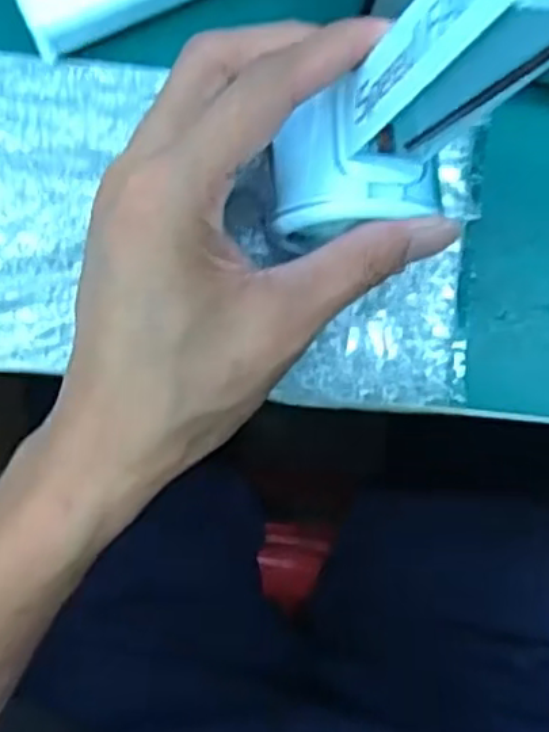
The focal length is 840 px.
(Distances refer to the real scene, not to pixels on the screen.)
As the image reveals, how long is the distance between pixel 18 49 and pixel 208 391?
0.165 m

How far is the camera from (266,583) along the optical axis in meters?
0.577

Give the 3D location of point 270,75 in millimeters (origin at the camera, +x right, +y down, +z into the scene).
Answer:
(-1, -83, 234)

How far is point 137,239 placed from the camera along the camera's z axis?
0.771ft

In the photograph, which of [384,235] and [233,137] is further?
[384,235]

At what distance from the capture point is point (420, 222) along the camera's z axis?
0.261 m

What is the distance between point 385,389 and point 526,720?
0.944ft

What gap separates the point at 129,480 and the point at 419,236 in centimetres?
11.7

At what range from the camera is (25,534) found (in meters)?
0.261

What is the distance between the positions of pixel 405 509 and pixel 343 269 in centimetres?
33.9

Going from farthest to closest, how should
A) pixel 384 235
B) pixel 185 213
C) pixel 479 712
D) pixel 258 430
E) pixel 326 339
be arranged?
pixel 258 430 > pixel 479 712 > pixel 326 339 > pixel 384 235 > pixel 185 213

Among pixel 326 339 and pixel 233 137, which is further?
pixel 326 339

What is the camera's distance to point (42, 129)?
308mm

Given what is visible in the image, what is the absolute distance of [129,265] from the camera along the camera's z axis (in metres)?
0.238

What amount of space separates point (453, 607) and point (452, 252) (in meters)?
0.295

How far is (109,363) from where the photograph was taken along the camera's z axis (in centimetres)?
24.7

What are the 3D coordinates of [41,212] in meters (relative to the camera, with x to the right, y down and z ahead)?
(-0.086, -0.057, 0.303)

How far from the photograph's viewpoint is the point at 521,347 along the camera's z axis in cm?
31.6

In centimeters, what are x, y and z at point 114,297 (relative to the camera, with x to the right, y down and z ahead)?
(-4.7, -2.0, 24.3)

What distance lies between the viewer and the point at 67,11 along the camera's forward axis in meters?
0.298

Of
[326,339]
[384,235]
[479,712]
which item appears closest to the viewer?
[384,235]

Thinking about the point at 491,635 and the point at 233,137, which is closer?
the point at 233,137

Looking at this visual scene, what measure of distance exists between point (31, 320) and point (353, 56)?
0.148m
